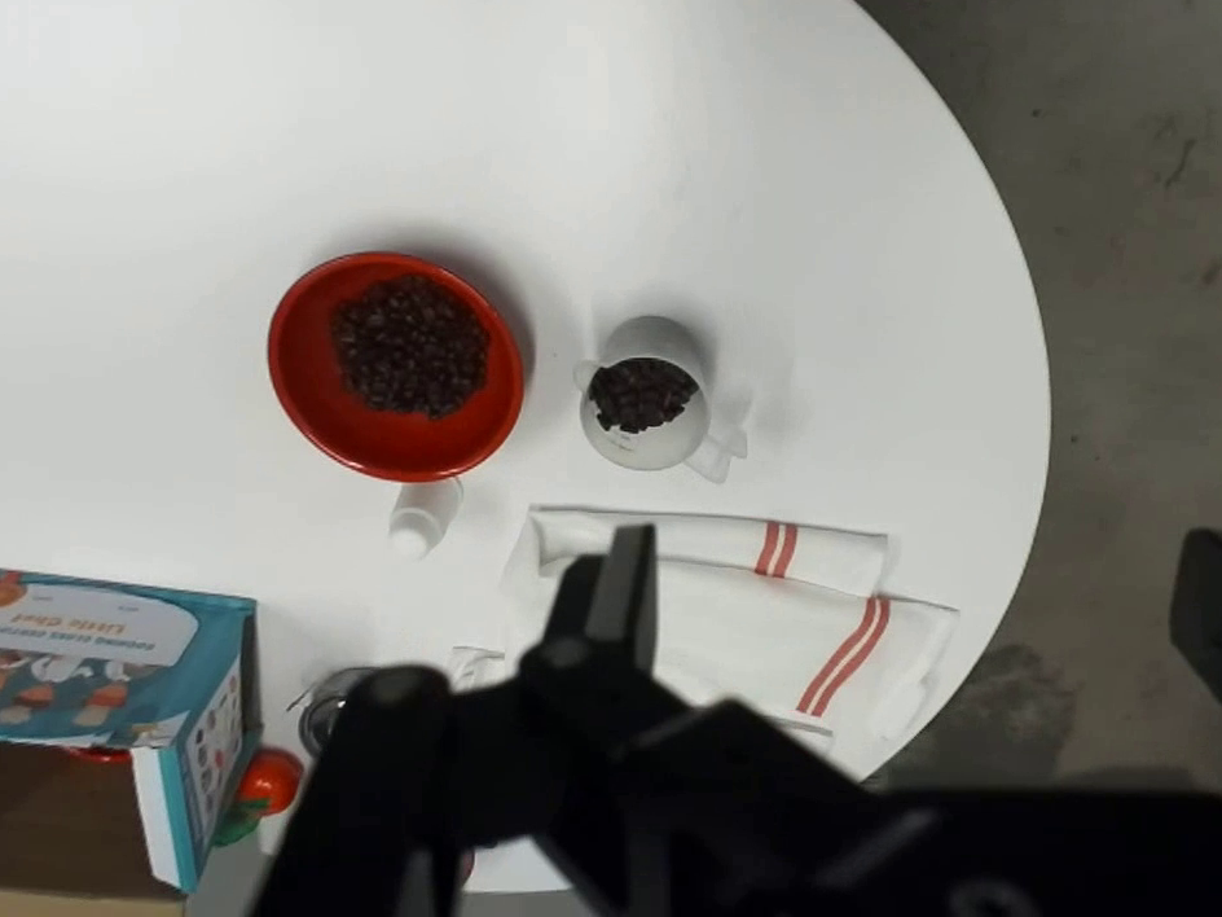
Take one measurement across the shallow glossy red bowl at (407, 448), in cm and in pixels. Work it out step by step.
True size ≈ 16.1 cm
Edges: (304, 276), (486, 458)
Size in the image = sqrt((486 - 304)^2 + (458 - 276)^2) = 257 px
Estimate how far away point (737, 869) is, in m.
0.085
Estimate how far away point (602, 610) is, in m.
0.128
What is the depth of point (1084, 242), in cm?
146.3
